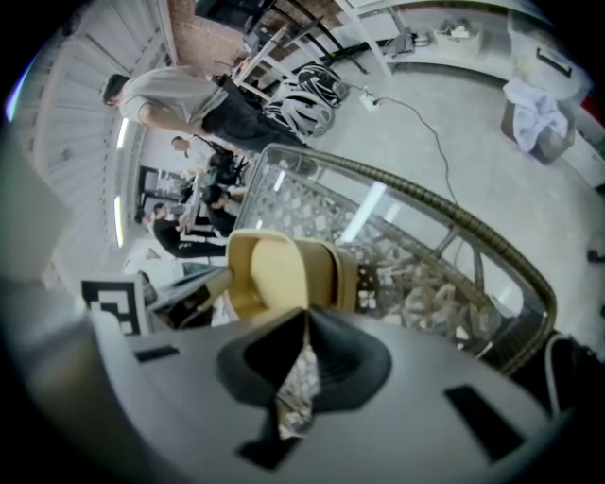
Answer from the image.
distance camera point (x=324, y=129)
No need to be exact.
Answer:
Along the camera's viewing axis, point (x=324, y=129) is 105cm out.
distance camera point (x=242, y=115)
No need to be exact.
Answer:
Along the camera's viewing axis, point (x=242, y=115) is 56cm out.
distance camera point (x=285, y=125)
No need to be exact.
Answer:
Along the camera's viewing axis, point (x=285, y=125) is 116cm out.
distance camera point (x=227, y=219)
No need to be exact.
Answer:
Along the camera's viewing axis, point (x=227, y=219) is 135cm out.
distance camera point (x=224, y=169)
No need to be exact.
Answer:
Along the camera's viewing axis, point (x=224, y=169) is 192cm out.
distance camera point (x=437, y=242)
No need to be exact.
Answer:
Along the camera's viewing axis, point (x=437, y=242) is 12cm out.
